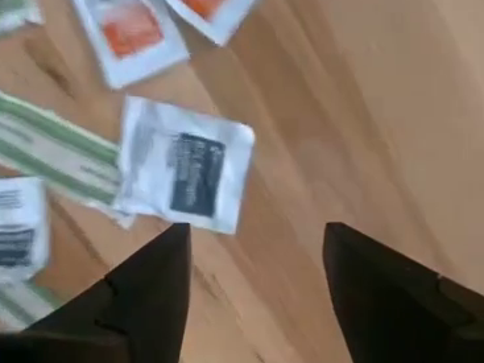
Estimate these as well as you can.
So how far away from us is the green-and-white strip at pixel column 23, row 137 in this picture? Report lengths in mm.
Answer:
191 millimetres from the camera.
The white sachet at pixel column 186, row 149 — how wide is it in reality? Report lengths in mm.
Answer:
Close to 55 millimetres.
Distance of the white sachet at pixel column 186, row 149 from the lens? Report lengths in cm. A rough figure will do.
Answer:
Somewhere near 18 centimetres.
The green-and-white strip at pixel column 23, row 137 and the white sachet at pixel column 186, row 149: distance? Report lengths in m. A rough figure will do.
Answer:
It comes to 0.07 metres.
